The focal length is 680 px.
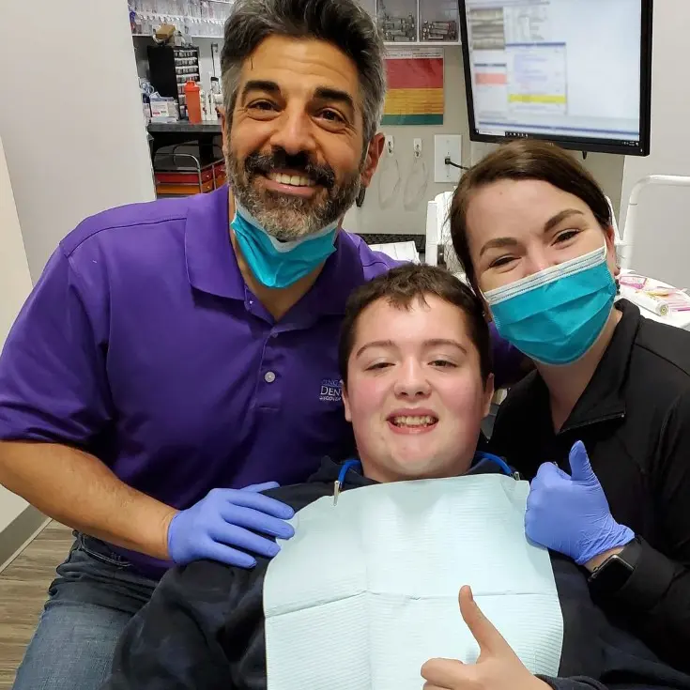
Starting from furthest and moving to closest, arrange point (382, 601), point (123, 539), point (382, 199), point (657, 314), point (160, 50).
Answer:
point (160, 50) > point (382, 199) > point (657, 314) > point (123, 539) > point (382, 601)

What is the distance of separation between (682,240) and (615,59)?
3.48 ft

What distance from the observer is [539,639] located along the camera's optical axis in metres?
0.98

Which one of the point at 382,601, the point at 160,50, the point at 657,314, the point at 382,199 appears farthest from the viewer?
the point at 160,50

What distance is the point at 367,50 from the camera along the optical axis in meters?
1.33

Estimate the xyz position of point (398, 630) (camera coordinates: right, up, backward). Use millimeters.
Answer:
(79, -419, -1005)

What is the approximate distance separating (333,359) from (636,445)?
0.58 metres

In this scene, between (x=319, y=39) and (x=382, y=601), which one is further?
(x=319, y=39)

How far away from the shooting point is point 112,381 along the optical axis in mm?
1306

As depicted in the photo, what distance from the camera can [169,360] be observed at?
1292mm

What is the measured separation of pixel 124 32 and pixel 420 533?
226 cm

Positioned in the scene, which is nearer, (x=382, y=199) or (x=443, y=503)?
(x=443, y=503)

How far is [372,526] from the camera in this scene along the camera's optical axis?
112cm

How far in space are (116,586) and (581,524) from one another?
0.92 metres

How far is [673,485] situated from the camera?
1082mm

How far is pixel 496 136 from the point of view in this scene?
2691 millimetres

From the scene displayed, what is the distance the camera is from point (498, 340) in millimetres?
1450

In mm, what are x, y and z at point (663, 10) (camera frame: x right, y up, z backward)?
(1208, 1269, -2596)

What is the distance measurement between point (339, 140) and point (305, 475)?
2.20ft

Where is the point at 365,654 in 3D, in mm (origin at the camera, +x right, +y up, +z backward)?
(30, -453, -1000)

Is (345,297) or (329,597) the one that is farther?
(345,297)

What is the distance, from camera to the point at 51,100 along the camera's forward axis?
97.8 inches

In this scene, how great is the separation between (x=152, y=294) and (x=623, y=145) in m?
1.68
